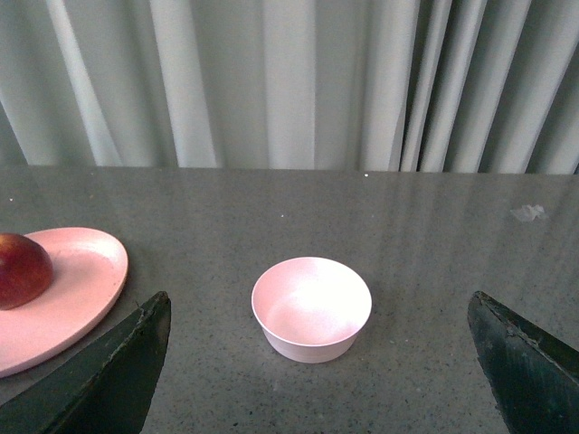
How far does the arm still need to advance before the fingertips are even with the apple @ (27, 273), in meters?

0.244 m.

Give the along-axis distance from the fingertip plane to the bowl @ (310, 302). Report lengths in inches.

9.6 in.

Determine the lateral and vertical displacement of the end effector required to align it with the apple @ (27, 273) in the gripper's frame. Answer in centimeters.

Left by 30.6 cm; down by 18.4 cm.

